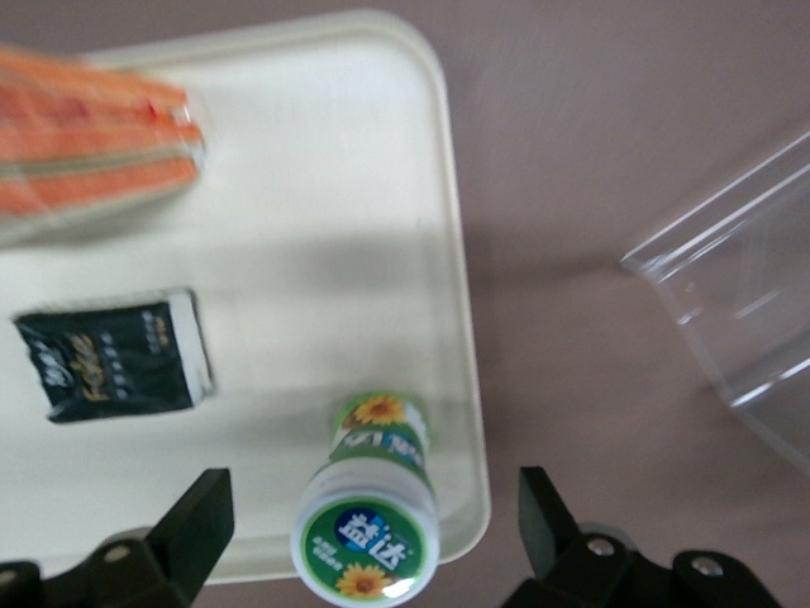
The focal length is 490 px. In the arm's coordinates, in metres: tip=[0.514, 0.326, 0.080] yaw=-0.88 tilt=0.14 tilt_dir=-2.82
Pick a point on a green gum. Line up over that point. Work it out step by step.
Green gum: pixel (368, 519)
Going straight down, the gripper lands at: (401, 364)
Gap right in the image ≈ -0.006 m
Gap up in the image ≈ -0.025 m
Image right, in the arm's axes = (cos(yaw), sin(yaw)) = (cos(-0.88), sin(-0.88)) = (0.637, -0.771)
Image up, in the arm's axes = (-sin(yaw), cos(yaw)) = (0.771, 0.637)
Move = gap right · image right + gap up · image up = -0.006 · (0.637, -0.771) + (-0.025) · (0.771, 0.637) = (-0.023, -0.011) m
Goal = tip + move = (0.514, 0.326) + (-0.023, -0.011) = (0.491, 0.315) m
Distance to move = √((-0.023)² + (-0.011)²) = 0.025 m
Lined up before the move (within 0.02 m)? 0.025 ≥ 0.02, so no
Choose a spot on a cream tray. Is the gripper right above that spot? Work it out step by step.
Cream tray: pixel (318, 152)
Going straight down, the gripper lands at: (401, 364)
Gap right in the image ≈ -0.035 m
Gap up in the image ≈ 0.102 m
Image right, in the arm's axes = (cos(yaw), sin(yaw)) = (cos(-0.88), sin(-0.88)) = (0.637, -0.771)
Image up, in the arm's axes = (-sin(yaw), cos(yaw)) = (0.771, 0.637)
Move = gap right · image right + gap up · image up = -0.035 · (0.637, -0.771) + 0.102 · (0.771, 0.637) = (0.056, 0.092) m
Goal = tip + move = (0.514, 0.326) + (0.056, 0.092) = (0.570, 0.418) m
Distance to move = √(0.056² + 0.092²) = 0.108 m
Lined up (within 0.02 m)? 0.108 ≥ 0.02, so no
